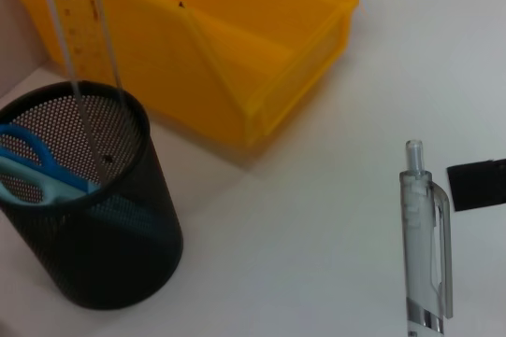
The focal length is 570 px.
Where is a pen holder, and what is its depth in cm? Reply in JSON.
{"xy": [108, 245], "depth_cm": 28.2}
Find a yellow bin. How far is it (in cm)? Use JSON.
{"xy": [215, 59], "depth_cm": 31.9}
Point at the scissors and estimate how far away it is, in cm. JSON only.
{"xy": [61, 187], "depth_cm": 29.3}
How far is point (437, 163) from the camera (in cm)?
38.7
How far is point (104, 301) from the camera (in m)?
0.318
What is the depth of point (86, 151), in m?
0.315
